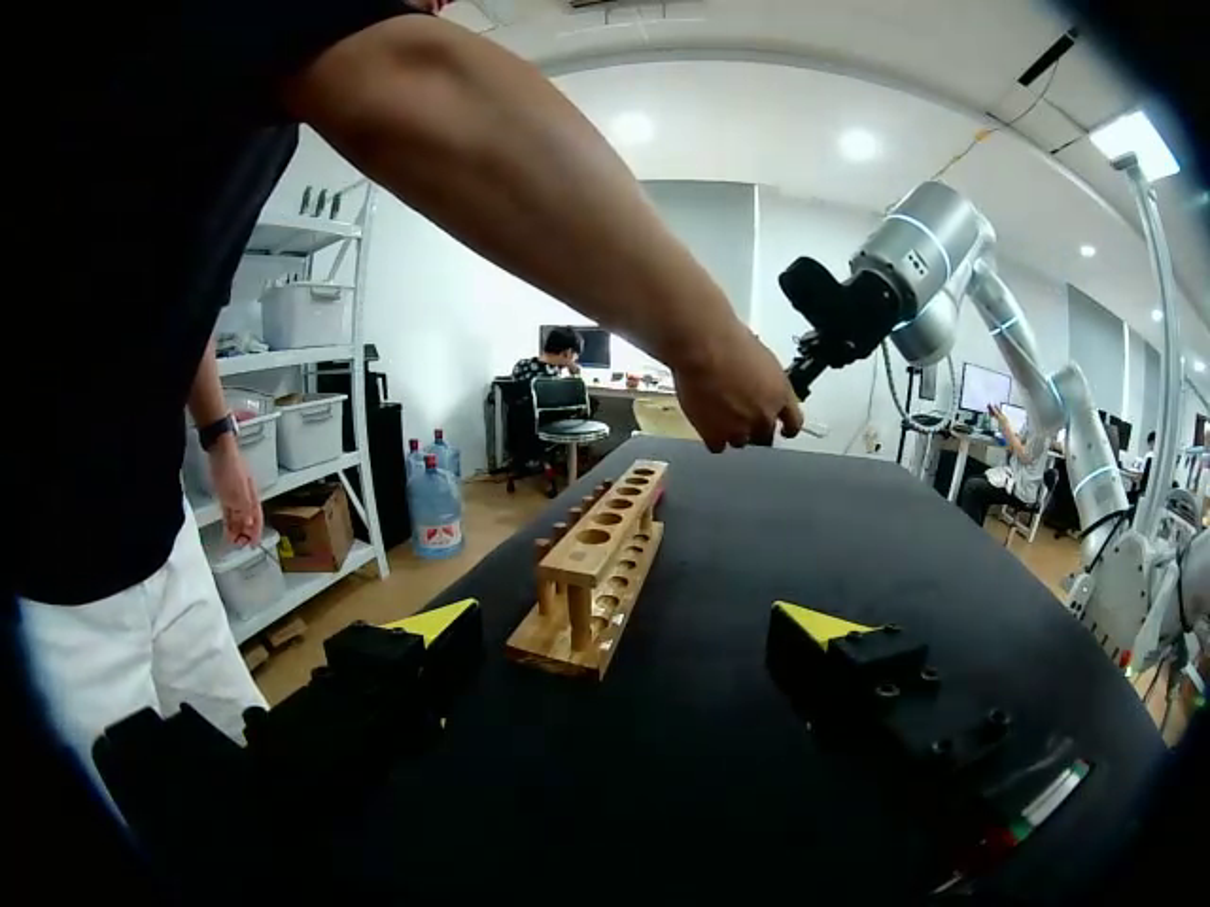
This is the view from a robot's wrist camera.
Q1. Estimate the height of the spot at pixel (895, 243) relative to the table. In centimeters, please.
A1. 34.6 cm

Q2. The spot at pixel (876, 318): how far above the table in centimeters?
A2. 26.1 cm

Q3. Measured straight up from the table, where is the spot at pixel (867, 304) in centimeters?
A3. 27.3 cm

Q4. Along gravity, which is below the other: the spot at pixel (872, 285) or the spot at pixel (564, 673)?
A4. The spot at pixel (564, 673)

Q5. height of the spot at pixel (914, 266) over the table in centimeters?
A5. 32.2 cm

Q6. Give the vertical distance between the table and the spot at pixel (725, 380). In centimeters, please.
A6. 18.4 cm

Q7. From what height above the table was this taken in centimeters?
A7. 19.7 cm

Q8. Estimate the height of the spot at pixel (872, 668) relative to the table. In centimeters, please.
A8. 14.4 cm

